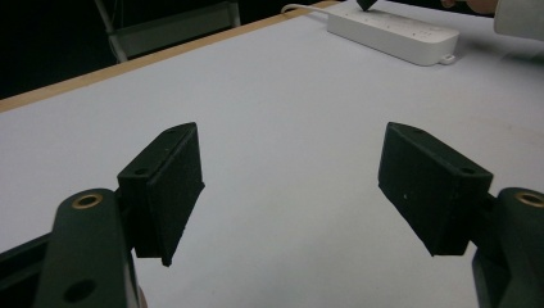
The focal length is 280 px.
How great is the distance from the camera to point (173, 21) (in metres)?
1.67

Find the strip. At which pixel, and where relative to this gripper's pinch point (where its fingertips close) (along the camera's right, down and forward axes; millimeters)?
(391, 30), offset (163, -169, 279)

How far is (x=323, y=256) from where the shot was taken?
0.589ft

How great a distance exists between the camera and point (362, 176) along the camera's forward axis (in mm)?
230

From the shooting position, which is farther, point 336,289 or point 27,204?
point 27,204

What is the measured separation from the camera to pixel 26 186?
9.80 inches

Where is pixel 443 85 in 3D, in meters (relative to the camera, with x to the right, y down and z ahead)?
(0.204, -0.082, 0.330)

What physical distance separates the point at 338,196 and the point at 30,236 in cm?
23.4

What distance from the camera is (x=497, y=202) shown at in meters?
0.07

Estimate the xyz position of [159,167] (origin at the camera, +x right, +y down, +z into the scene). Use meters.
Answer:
(-0.031, 0.004, 0.076)

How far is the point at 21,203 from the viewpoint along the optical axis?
0.23 meters

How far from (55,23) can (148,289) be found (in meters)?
1.61

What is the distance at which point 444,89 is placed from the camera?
323mm

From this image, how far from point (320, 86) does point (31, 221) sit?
1.028 ft

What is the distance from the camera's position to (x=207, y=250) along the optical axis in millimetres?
188

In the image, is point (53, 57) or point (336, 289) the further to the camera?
point (53, 57)

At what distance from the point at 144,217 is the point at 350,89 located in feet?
1.01

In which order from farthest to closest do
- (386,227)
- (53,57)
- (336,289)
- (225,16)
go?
1. (225,16)
2. (53,57)
3. (386,227)
4. (336,289)
